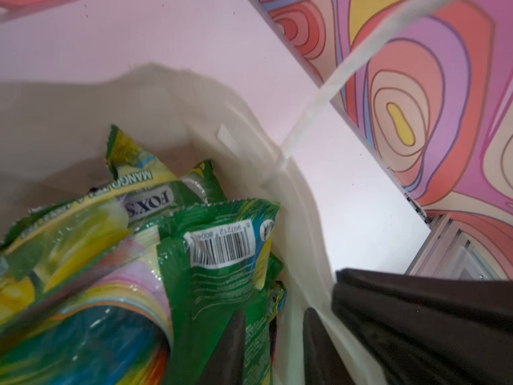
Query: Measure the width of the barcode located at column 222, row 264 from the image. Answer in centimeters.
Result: The barcode located at column 222, row 264 is roughly 2.0 centimeters across.
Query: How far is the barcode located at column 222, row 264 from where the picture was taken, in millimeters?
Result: In this image, the depth of the barcode located at column 222, row 264 is roughly 115 millimeters.
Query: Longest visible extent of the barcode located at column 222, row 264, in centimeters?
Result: Lengthwise, the barcode located at column 222, row 264 comes in at around 3.3 centimeters.
